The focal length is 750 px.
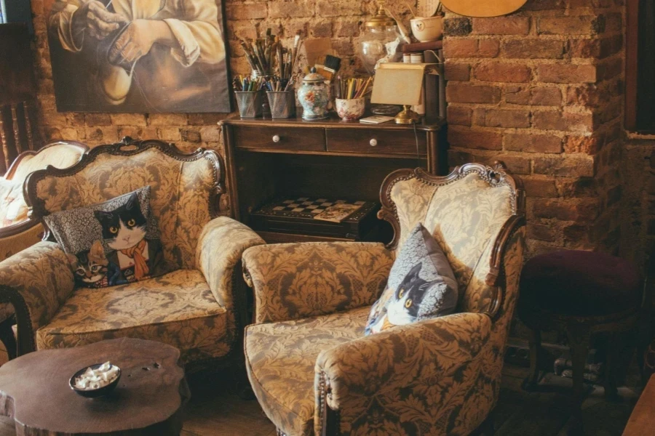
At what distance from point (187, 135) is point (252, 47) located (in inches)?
32.3

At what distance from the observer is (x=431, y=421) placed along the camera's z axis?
78.9 inches

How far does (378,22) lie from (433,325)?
62.9 inches

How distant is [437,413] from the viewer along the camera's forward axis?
2.01 metres

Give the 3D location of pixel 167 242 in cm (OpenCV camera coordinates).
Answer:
(-66, 10, 310)

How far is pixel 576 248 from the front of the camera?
2854 millimetres

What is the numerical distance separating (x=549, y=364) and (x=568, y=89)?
41.4 inches

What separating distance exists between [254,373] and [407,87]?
124 cm

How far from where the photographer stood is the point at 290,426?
6.71 ft

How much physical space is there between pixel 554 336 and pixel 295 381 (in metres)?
1.35

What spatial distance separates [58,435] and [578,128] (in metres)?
1.99

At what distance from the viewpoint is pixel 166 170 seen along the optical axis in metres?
3.14

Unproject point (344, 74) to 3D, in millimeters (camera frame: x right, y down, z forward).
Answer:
(79, -666, 3471)

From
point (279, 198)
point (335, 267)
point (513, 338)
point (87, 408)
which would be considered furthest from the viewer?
point (279, 198)

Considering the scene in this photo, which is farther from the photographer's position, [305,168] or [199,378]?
[305,168]

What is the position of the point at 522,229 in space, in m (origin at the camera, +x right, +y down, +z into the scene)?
(0.57, 0.04, 2.20)

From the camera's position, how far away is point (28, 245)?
3.33 meters

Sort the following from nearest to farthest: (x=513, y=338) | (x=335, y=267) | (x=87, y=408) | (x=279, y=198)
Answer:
(x=87, y=408) < (x=335, y=267) < (x=513, y=338) < (x=279, y=198)

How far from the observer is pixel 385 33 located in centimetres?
315

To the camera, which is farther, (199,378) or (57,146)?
(57,146)

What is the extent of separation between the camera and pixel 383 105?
127 inches

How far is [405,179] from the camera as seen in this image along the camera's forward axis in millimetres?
2641

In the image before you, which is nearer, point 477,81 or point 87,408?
point 87,408
